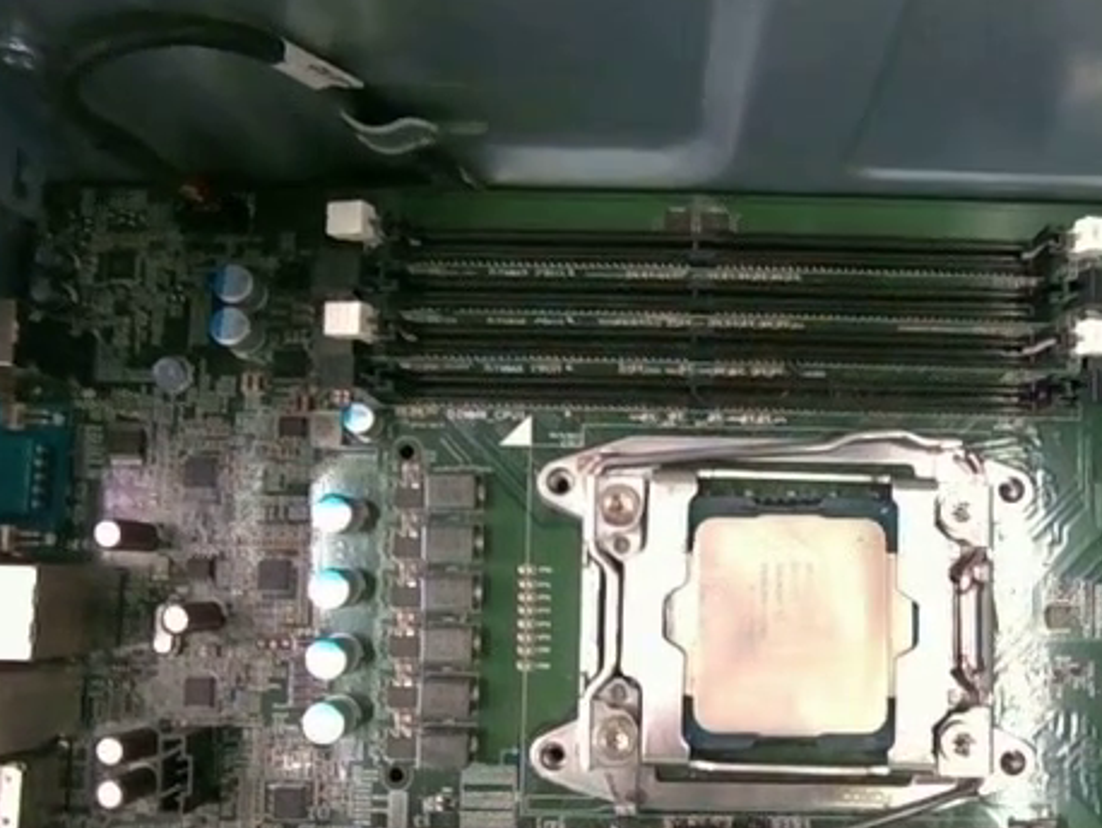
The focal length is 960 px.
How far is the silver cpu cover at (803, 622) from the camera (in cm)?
19.2
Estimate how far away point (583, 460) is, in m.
0.20
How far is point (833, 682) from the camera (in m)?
0.19
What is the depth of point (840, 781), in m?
0.19
